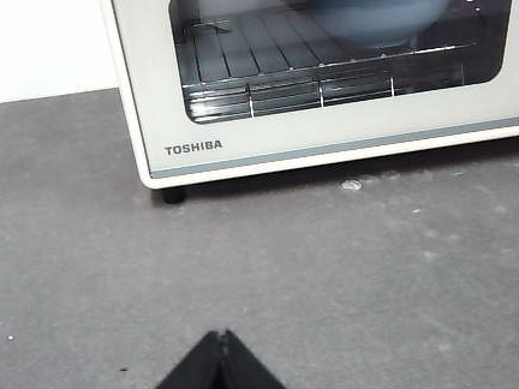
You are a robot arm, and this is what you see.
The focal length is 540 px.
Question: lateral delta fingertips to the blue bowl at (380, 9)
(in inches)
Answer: 4.0 inches to the right.

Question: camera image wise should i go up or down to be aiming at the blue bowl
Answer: Up.

